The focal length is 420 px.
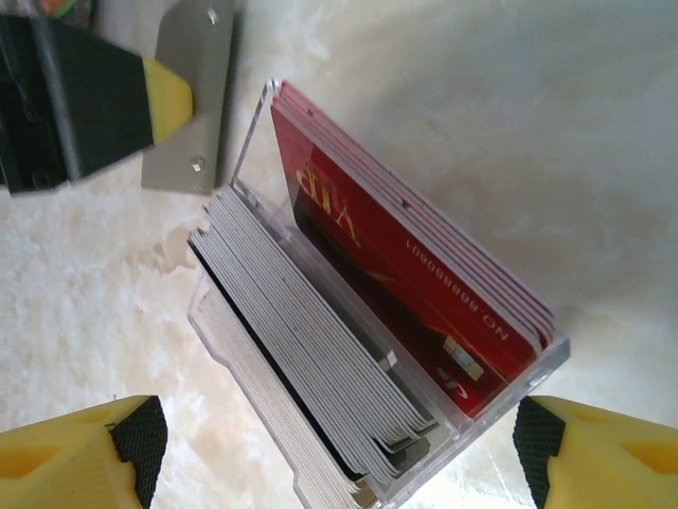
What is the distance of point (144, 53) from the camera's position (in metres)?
0.28

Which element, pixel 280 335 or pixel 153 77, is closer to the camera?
pixel 280 335

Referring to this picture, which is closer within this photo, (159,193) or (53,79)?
(53,79)

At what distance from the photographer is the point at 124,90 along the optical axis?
0.546 feet

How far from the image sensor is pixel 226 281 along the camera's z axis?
0.12m

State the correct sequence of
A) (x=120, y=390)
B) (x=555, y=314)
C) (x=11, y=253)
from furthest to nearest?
(x=11, y=253) → (x=120, y=390) → (x=555, y=314)

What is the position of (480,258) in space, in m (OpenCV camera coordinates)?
(0.026, 0.000, 0.077)

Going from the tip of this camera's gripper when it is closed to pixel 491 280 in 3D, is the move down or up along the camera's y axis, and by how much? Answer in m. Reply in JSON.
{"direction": "up", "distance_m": 0.031}

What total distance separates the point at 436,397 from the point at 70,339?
0.35 metres

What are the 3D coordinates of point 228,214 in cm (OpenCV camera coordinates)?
(-3.2, -1.3, 12.0)

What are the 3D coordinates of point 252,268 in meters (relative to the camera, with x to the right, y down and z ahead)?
(-0.023, 0.003, 0.113)

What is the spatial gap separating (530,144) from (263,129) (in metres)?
0.13

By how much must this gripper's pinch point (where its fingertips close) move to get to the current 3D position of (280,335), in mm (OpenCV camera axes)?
(-16, -16, 12)

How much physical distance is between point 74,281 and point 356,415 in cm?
32.9

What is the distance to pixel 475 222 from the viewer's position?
0.15 m

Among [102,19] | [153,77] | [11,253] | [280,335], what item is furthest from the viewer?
[11,253]

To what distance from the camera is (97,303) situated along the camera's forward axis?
31.2cm

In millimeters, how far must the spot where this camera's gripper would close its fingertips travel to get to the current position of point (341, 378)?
8

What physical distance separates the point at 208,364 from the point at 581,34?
0.22 meters

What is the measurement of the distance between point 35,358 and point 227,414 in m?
0.28

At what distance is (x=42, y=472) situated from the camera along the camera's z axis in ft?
0.20

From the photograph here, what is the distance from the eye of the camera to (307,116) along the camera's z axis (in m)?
0.10

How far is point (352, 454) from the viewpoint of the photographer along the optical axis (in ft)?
0.30

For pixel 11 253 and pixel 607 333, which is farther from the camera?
pixel 11 253

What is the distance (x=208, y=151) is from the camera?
0.23 metres

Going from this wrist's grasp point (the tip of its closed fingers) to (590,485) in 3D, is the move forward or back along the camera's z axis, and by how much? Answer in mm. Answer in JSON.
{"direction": "back", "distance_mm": 25}

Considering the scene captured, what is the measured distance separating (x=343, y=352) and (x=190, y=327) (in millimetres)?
175
